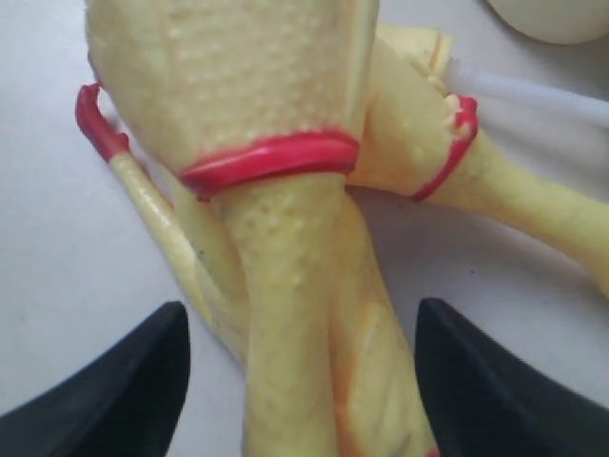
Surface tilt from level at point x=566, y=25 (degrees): 82
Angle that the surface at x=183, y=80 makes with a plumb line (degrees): 57
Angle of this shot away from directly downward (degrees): 15
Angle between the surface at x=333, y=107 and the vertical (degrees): 42
